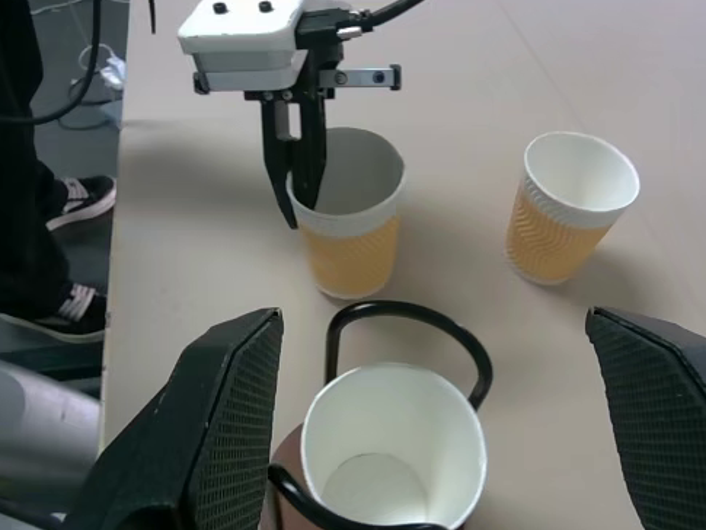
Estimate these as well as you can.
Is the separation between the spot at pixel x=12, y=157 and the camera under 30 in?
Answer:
No
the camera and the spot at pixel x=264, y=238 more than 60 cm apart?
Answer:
No
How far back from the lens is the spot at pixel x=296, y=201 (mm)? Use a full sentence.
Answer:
From the lens, the spot at pixel x=296, y=201 is about 323 mm away.
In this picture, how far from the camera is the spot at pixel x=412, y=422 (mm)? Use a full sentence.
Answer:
Looking through the camera, the spot at pixel x=412, y=422 is about 273 mm away.
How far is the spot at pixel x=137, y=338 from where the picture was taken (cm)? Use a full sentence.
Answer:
Measured from the camera, the spot at pixel x=137, y=338 is 35.2 cm away.
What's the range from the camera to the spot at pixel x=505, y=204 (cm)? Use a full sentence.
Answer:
The camera sees the spot at pixel x=505, y=204 at a depth of 44.3 cm.
